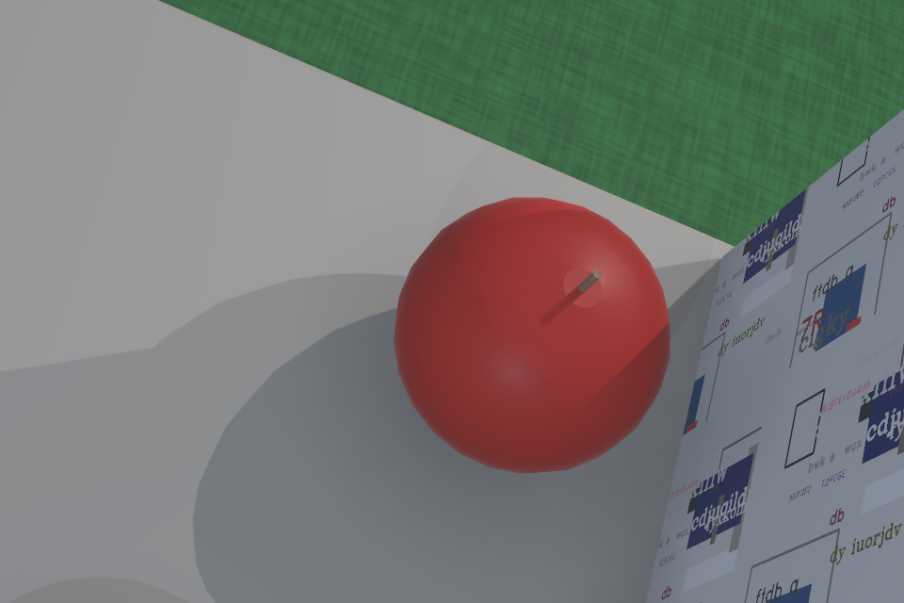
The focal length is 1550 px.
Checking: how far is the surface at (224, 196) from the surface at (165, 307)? 0.044 meters
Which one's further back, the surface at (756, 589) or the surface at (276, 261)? the surface at (276, 261)
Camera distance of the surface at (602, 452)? 0.460 meters
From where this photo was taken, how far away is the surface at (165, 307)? 0.477 meters
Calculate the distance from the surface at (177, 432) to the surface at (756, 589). 0.175 meters
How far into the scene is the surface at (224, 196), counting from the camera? 0.498 meters
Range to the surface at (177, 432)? 0.464 meters
